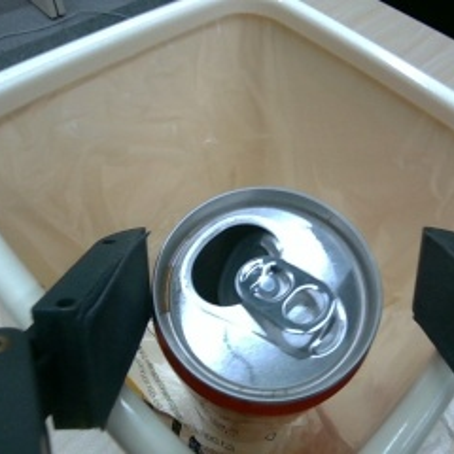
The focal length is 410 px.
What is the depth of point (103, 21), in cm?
148.0
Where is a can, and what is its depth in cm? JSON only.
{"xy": [269, 279], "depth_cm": 9.8}
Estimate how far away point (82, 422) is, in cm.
6.7
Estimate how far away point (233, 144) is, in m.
0.238
